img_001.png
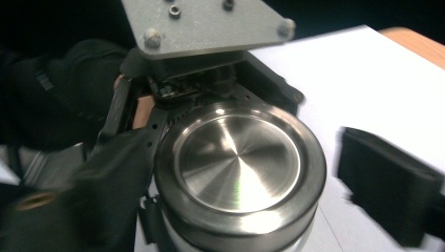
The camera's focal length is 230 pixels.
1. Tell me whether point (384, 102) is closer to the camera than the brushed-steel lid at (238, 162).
No
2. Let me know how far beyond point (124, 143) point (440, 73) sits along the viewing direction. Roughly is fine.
Around 0.29 metres
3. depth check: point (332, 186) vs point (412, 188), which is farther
Point (332, 186)
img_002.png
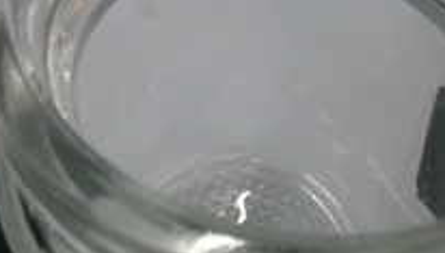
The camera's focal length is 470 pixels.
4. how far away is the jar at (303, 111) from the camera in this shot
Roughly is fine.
Around 0.18 metres
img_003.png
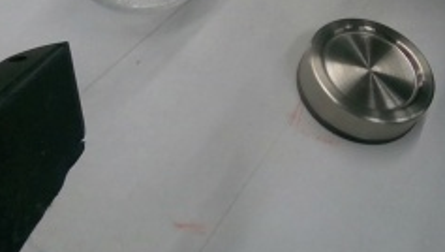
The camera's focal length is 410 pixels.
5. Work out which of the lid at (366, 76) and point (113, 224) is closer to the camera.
Point (113, 224)
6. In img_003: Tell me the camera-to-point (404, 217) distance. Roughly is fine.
Around 0.19 metres
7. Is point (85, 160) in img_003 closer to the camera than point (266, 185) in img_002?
No
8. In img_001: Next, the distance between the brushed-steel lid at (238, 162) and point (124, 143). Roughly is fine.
Around 0.05 metres
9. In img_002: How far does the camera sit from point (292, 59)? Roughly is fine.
Around 0.19 metres
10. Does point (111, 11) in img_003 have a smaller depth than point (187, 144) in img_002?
No
